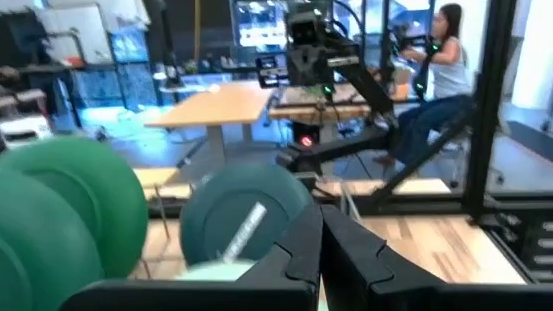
closest to cam between the spot at (552, 230) and the spot at (69, 293)?
=> the spot at (69, 293)
Am I right that the spot at (94, 259) is closer to the camera than the spot at (217, 90), or not?
=> yes
Which lies at a shorter distance from the camera: the spot at (13, 44) or the spot at (107, 102)?
=> the spot at (13, 44)
At what distance from the camera does the spot at (481, 125) appear?
=> 597 mm
